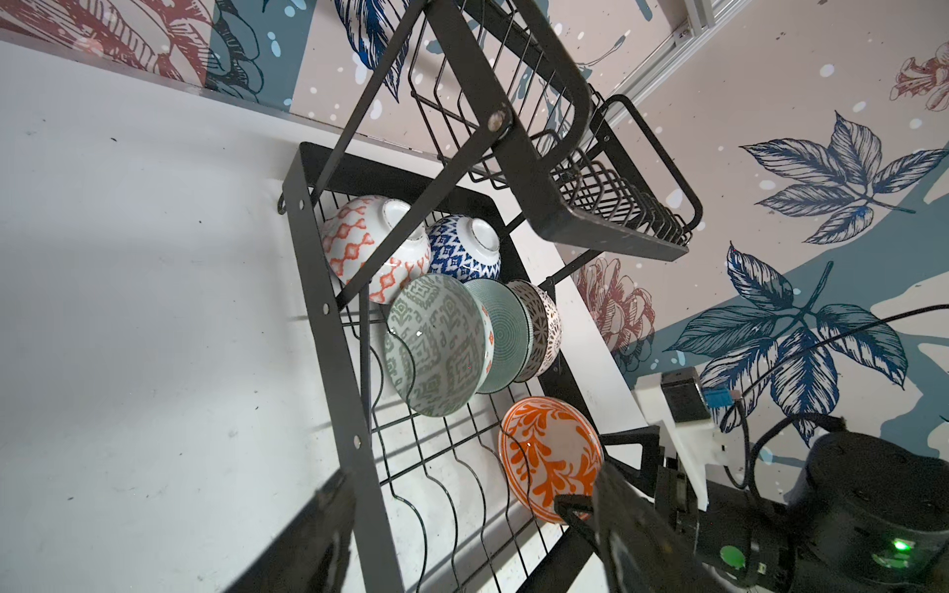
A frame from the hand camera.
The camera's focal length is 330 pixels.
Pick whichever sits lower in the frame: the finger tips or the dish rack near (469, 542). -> the dish rack near (469, 542)
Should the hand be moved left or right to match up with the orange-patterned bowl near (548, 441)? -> right
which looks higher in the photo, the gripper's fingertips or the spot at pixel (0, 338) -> the spot at pixel (0, 338)
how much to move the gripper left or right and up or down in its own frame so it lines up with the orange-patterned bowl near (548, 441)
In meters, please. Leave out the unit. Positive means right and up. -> 0.08, -0.21
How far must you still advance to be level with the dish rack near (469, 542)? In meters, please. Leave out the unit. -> 0.11
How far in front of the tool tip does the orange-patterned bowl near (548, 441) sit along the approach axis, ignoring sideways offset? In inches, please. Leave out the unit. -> 7
